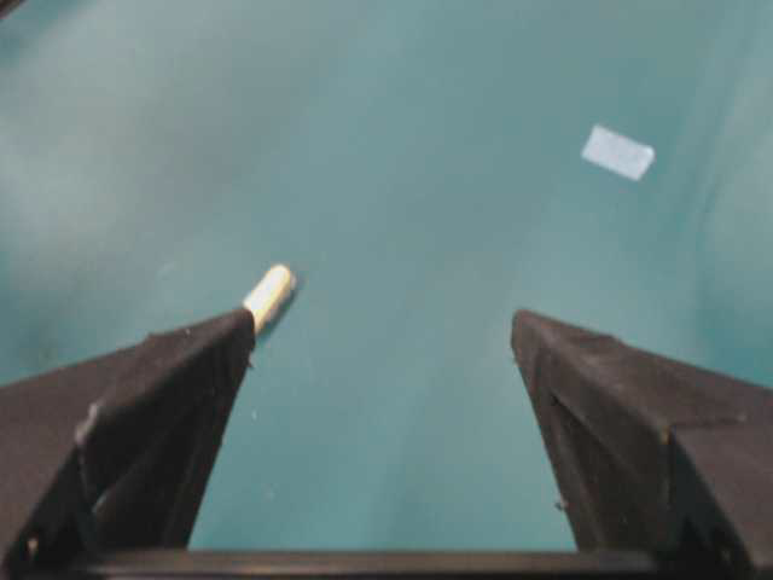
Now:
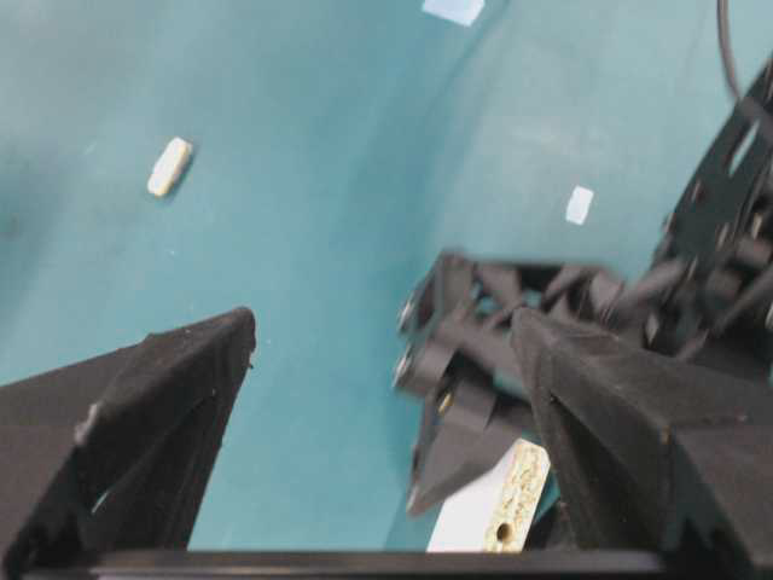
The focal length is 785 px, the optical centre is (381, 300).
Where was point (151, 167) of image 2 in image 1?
[241, 299]
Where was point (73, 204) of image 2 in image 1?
[132, 335]
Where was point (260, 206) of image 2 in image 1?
[376, 363]
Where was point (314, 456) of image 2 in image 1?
out of view
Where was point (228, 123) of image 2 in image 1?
[344, 258]
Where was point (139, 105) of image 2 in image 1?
[236, 225]
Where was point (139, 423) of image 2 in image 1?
on the gripper
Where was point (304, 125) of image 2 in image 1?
[439, 269]
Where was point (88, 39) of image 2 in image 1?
[186, 144]
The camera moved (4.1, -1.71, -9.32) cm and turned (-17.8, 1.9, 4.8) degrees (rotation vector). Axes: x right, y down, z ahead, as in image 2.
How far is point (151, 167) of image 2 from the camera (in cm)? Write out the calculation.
Same point in image 1: (241, 299)
Lens distortion: small
With the camera's turn undone = (241, 299) rotated by (17.8, -1.9, -4.8) degrees = (196, 60)
Disparity in y = 60 − 167 = -107 px
Pixels from centre = 60 − 300 = -240 px
Depth = (focal length × move down − pixels from centre × move ahead) ÷ disparity = (785 × (-1.71) − (-240) × (-9.32)) ÷ (-107) = (-1342.35 − 2236.8) ÷ (-107) = -3579.15 ÷ (-107) = 33.5 cm
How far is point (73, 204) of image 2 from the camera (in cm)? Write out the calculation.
Same point in image 1: (132, 335)
Lens distortion: small
With the camera's turn undone = (132, 335) rotated by (17.8, -1.9, -4.8) degrees = (88, 109)
Disparity in y = 109 − 204 = -95 px
Pixels from centre = 109 − 300 = -191 px
Depth = (focal length × move down − pixels from centre × move ahead) ÷ disparity = (785 × (-1.71) − (-191) × (-9.32)) ÷ (-95) = (-1342.35 − 1780.12) ÷ (-95) = -3122.47 ÷ (-95) = 32.9 cm
